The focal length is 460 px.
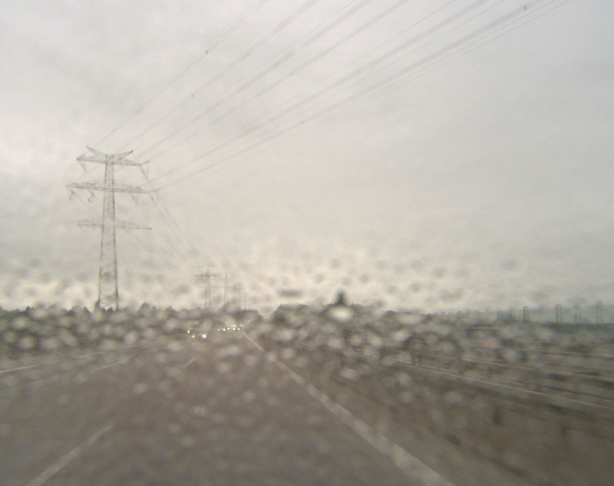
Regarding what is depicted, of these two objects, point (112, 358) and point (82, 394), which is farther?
point (112, 358)

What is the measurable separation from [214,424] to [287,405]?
2.65 metres

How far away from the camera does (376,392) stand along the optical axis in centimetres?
1096

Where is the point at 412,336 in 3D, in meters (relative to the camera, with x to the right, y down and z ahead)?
(14.27, 13.47, 67.59)

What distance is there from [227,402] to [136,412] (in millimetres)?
2336

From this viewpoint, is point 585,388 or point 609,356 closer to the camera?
point 585,388

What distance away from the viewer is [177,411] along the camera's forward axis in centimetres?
870

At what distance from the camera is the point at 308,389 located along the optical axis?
12.2 metres

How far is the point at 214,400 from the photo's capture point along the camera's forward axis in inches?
399

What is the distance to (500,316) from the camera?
47.2 meters

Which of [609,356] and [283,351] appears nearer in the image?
[609,356]

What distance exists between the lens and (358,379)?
13819mm

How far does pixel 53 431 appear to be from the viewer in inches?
271

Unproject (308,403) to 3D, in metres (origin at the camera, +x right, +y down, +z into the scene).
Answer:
(-0.03, 3.55, 9.91)

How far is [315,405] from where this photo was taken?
9706 millimetres

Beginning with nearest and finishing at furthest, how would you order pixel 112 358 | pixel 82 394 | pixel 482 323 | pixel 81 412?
pixel 81 412 → pixel 82 394 → pixel 112 358 → pixel 482 323

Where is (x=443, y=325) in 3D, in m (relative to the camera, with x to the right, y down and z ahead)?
(15.91, 10.30, 58.67)

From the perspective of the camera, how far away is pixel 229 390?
11.2 m

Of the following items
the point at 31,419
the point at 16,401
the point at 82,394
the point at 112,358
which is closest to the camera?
the point at 31,419

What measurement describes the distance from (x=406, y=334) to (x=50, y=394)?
208ft

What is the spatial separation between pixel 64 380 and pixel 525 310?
3951 centimetres

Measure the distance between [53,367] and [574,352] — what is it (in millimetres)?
20086

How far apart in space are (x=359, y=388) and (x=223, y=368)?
7.94 metres
